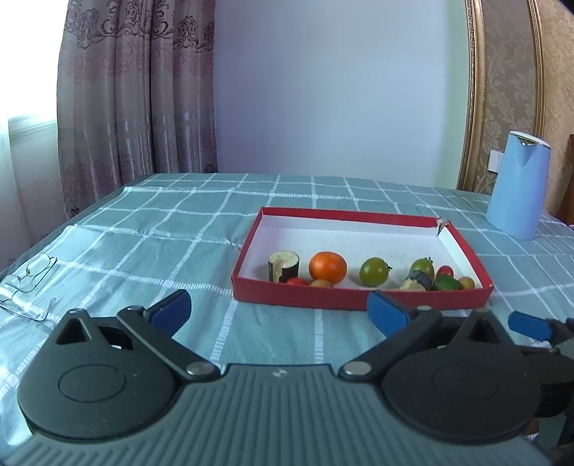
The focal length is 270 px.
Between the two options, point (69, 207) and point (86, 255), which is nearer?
point (86, 255)

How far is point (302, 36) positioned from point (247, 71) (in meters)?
0.326

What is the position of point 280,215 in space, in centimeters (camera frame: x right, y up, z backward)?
(0.1, 1.9, -43.3)

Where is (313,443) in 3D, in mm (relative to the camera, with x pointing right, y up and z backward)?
(6, -41, -38)

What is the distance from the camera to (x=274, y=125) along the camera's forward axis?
123.7 cm

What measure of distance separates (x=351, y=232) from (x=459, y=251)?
0.599 feet

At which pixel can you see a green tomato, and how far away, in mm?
(374,271), 293 mm

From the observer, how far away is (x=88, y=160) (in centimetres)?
75.0

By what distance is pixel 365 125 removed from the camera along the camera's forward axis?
1.094 m

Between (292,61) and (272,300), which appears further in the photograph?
(292,61)

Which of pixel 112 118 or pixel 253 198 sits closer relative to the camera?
pixel 253 198

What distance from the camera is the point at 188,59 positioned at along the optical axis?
41.09 inches

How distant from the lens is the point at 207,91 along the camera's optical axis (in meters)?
1.234

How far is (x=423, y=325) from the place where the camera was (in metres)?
0.078

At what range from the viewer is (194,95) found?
117.5cm

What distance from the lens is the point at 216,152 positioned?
139.6cm

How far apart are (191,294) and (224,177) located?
46.7cm

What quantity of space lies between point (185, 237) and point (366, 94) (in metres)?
1.021

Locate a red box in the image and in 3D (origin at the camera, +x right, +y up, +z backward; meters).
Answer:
(359, 299), at (0.082, -0.075, -0.260)

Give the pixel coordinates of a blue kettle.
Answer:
(518, 190)

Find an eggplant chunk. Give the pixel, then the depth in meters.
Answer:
(283, 264), 0.288 meters
